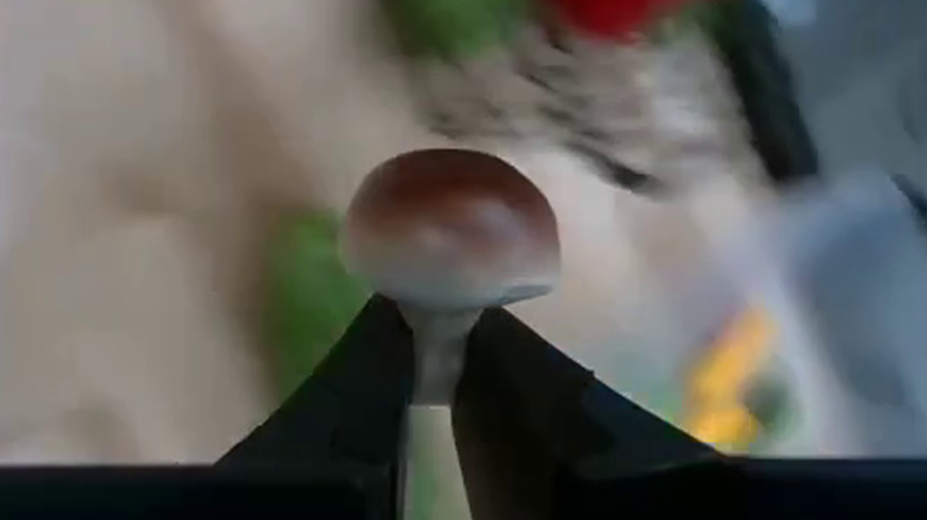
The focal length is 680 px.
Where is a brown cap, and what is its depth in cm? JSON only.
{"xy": [451, 246], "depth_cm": 8.3}
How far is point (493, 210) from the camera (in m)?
0.084
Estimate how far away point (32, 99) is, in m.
0.221
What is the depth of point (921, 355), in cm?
32.5
